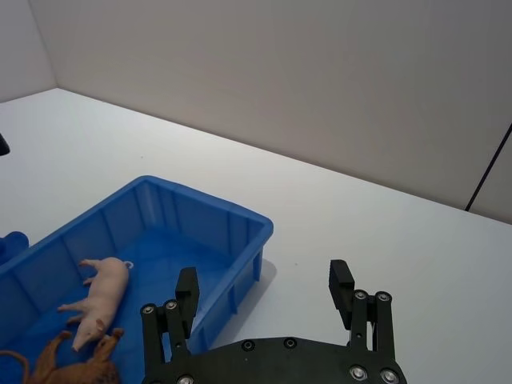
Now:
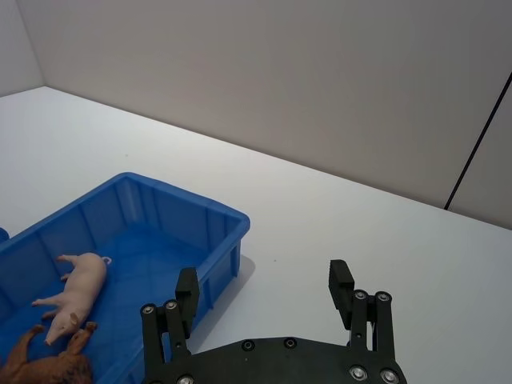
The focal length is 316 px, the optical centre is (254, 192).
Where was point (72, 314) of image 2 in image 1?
[98, 320]
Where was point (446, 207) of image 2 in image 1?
[466, 208]
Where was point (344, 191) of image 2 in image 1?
[362, 193]
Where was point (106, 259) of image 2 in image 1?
[127, 263]
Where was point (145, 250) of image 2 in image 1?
[165, 254]
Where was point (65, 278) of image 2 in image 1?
[88, 283]
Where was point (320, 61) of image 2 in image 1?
[338, 61]
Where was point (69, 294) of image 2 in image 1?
[93, 300]
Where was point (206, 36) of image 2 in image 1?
[221, 36]
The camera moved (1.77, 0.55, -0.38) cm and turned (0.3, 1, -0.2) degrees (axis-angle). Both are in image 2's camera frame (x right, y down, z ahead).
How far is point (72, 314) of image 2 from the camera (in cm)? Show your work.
In image 1: (98, 320)
Lens distortion: small
Without the rotation = (98, 320) rotated by (-0.3, -1, 0.2) degrees = (90, 323)
Parallax in x = 90 - 72 = 18 px
Pixels from centre = 90 - 254 = -164 px
Depth = (focal length * move right - pixels from centre * move ahead) / parallax = (316 * 1.77 - (-164) * (-0.38)) / 18 = (559.32 - 62.32) / 18 = 497 / 18 = 27.6 cm
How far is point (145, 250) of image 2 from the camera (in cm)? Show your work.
In image 1: (165, 254)
Lens distortion: small
Without the rotation = (165, 254) rotated by (-0.3, -1, 0.2) degrees = (159, 256)
Parallax in x = 159 - 145 = 14 px
Pixels from centre = 159 - 254 = -95 px
Depth = (focal length * move right - pixels from centre * move ahead) / parallax = (316 * 1.77 - (-95) * (-0.38)) / 14 = (559.32 - 36.1) / 14 = 523.22 / 14 = 37.4 cm
